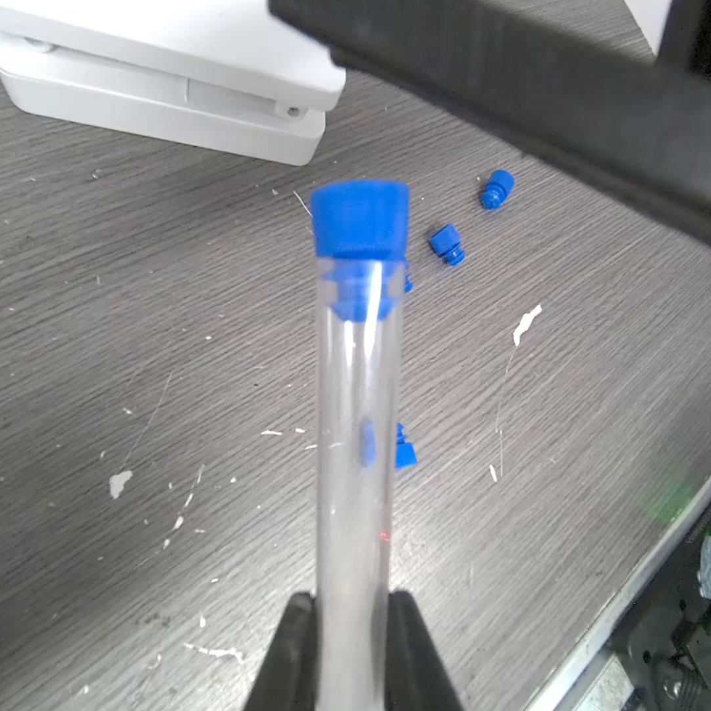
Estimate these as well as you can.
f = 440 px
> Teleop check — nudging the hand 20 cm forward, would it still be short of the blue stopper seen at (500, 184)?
Yes
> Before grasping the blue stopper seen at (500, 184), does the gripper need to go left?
No
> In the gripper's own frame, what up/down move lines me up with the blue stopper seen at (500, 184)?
Up 6.1 cm
